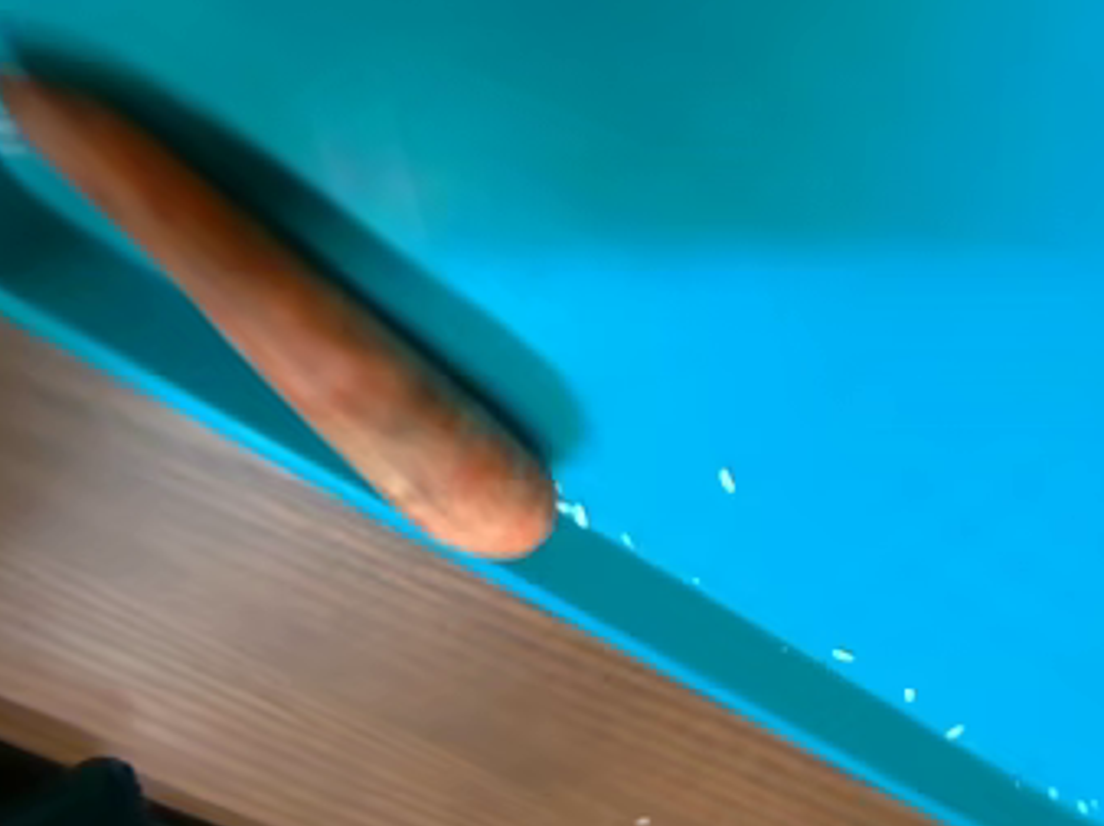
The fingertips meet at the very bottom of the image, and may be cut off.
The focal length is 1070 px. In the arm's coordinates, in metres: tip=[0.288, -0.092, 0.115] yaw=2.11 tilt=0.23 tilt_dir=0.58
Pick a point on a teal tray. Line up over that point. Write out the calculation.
Teal tray: at (1037, 230)
Where the gripper would land: (651, 199)
Offset right in the image ≈ 0.070 m
Offset up in the image ≈ -0.005 m
Image right, in the arm's axes = (cos(yaw), sin(yaw)) = (cos(2.11), sin(2.11)) = (-0.513, 0.858)
Image up, in the arm's axes = (-sin(yaw), cos(yaw)) = (-0.858, -0.513)
Move = offset right × image right + offset up × image up = 0.070 × (-0.513, 0.858) + (-0.005) × (-0.858, -0.513) = (-0.032, 0.063) m
Target = tip + move = (0.288, -0.092) + (-0.032, 0.063) = (0.256, -0.029) m
Length of the move = √((-0.032)² + 0.063²) = 0.071 m
Lined up already (within 0.02 m)? 0.071 ≥ 0.02, so no
